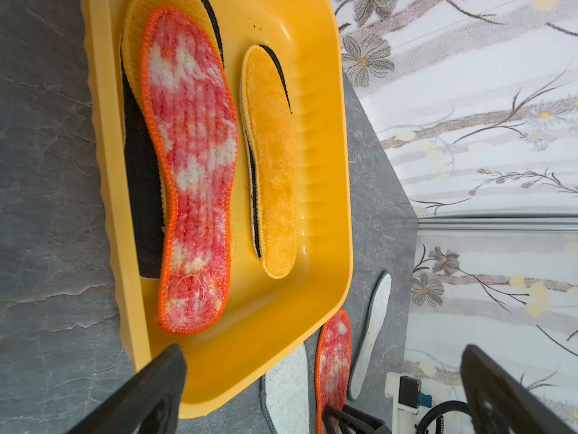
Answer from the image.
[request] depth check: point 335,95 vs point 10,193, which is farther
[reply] point 335,95
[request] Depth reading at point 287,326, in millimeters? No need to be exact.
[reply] 276
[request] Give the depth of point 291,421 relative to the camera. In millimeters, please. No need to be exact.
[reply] 350
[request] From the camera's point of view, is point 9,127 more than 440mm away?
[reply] no
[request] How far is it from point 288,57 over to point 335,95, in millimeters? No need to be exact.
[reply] 77
